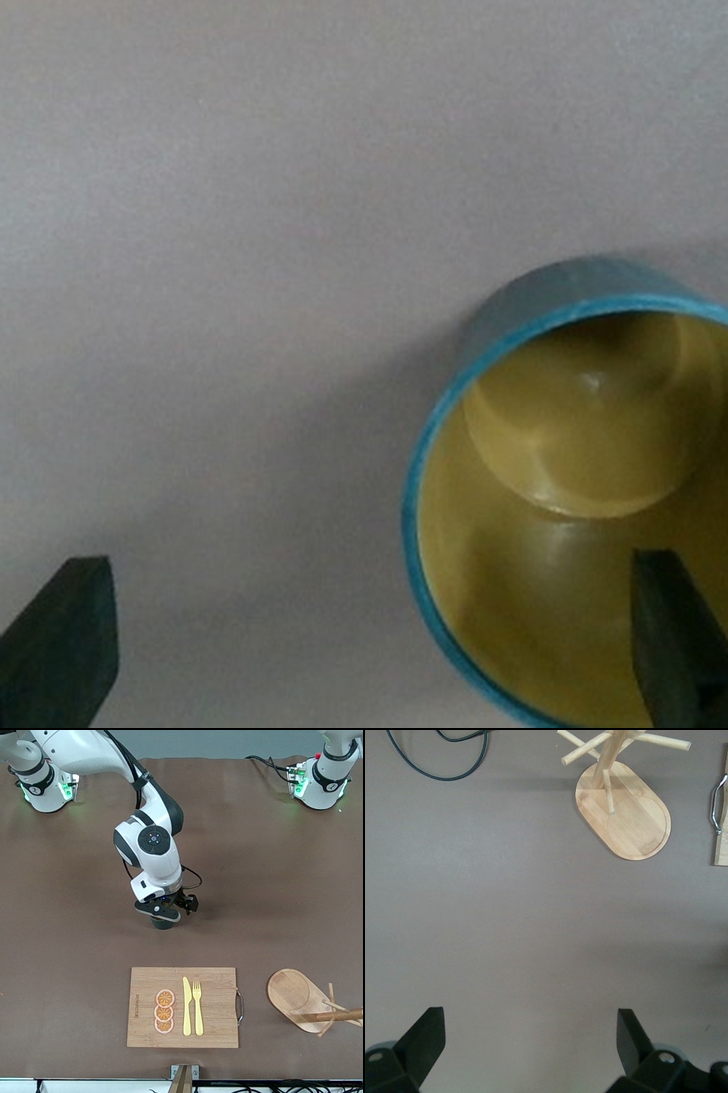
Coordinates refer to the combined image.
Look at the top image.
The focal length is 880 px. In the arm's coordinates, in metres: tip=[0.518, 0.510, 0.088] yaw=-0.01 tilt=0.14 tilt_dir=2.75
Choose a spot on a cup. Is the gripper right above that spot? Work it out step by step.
Cup: at (643, 529)
Going straight down, the gripper lands at: (430, 442)
Error right in the image ≈ 0.057 m
Error up in the image ≈ -0.019 m
Image right, in the arm's axes = (cos(yaw), sin(yaw)) = (cos(-0.01), sin(-0.01)) = (1.000, -0.010)
Image up, in the arm's axes = (-sin(yaw), cos(yaw)) = (0.010, 1.000)
Move = error right × image right + error up × image up = 0.057 × (1.000, -0.010) + (-0.019) × (0.010, 1.000) = (0.057, -0.020) m
New position = tip + move = (0.518, 0.510) + (0.057, -0.020) = (0.575, 0.490) m
Distance to move = √(0.057² + (-0.020)²) = 0.060 m
Lined up (within 0.02 m)? 0.060 ≥ 0.02, so no
